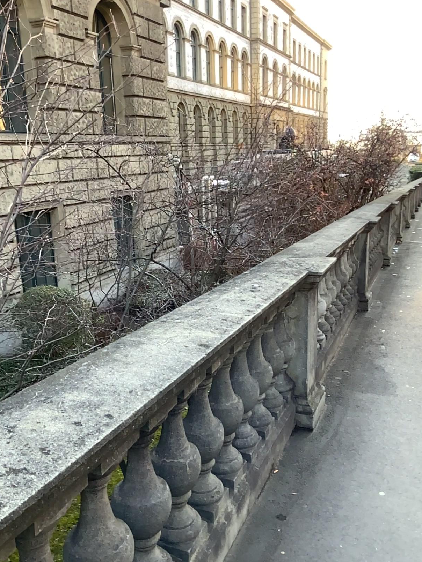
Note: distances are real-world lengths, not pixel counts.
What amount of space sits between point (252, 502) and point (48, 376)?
1513mm

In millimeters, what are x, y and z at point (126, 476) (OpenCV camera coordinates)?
(-254, 593, 1666)

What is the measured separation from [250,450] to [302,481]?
1.20 feet

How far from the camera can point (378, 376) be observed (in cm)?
436

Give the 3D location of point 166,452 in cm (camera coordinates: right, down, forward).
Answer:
(-16, 60, 191)

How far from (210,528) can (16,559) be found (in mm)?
1153

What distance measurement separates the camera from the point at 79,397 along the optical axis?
4.48 ft

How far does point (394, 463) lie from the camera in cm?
308

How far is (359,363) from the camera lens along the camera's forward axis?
15.2 feet

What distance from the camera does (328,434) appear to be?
3.42 meters

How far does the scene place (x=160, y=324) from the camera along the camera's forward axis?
2.04 meters

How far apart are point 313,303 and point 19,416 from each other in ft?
8.33

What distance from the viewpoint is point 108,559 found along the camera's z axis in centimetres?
155

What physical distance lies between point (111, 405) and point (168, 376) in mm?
256

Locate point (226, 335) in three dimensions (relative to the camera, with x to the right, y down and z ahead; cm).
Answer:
(6, 19, 197)

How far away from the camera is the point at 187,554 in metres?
2.04

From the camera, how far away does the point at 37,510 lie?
3.56ft

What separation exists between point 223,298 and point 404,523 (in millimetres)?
1361
